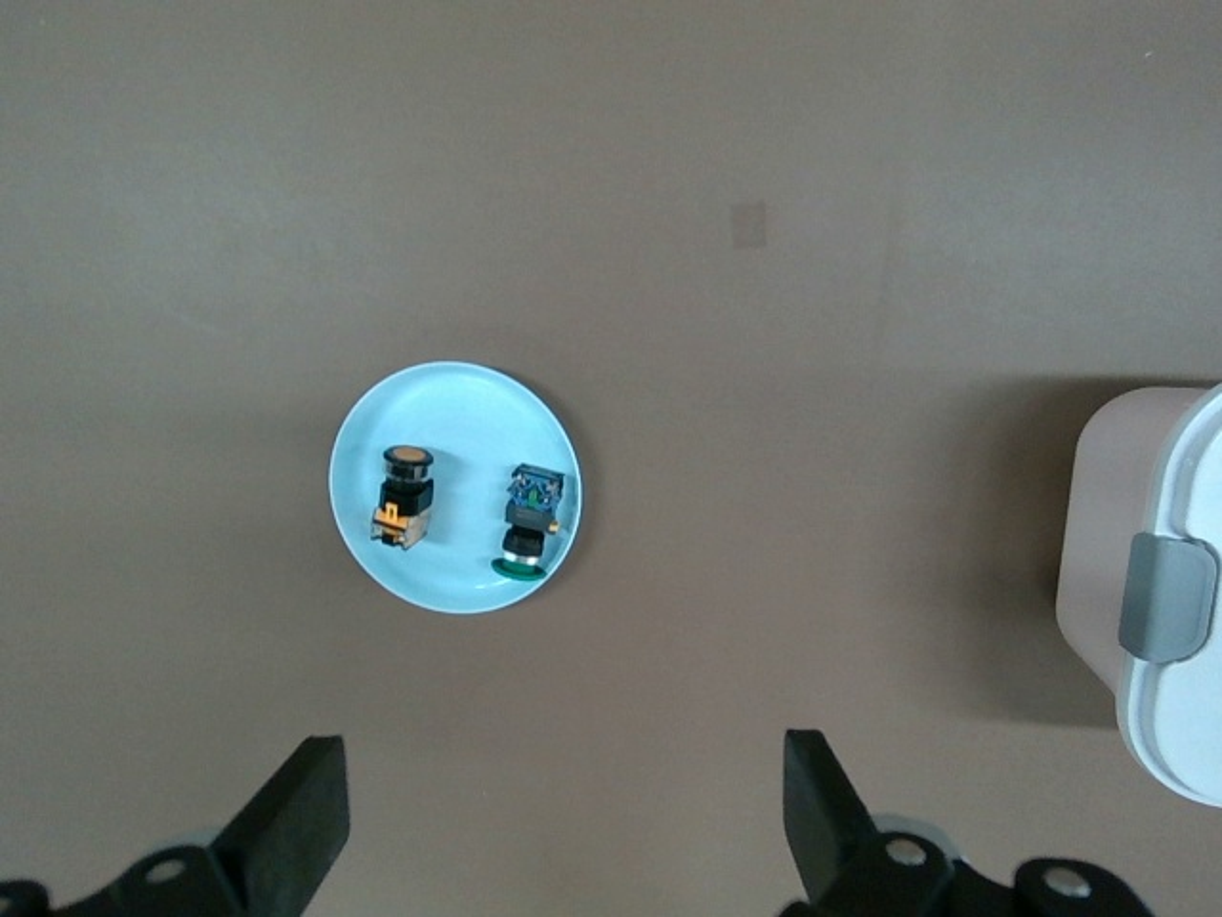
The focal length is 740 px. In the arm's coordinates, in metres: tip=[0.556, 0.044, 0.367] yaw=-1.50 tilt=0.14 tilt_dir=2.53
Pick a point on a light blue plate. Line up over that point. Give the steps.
Light blue plate: pixel (482, 425)
Where the gripper would land: (650, 449)
Gap right in the picture ≈ -0.121 m
Gap up in the picture ≈ 0.019 m
Picture right, in the arm's axes = (cos(yaw), sin(yaw)) = (cos(-1.50), sin(-1.50)) = (0.071, -0.997)
Picture up, in the arm's axes = (-sin(yaw), cos(yaw)) = (0.997, 0.071)
Move = gap right · picture right + gap up · picture up = -0.121 · (0.071, -0.997) + 0.019 · (0.997, 0.071) = (0.010, 0.122) m
Goal = tip + move = (0.556, 0.044) + (0.010, 0.122) = (0.566, 0.166) m
Length of the move = √(0.010² + 0.122²) = 0.122 m
Lined up before the move (within 0.02 m)? 0.122 ≥ 0.02, so no
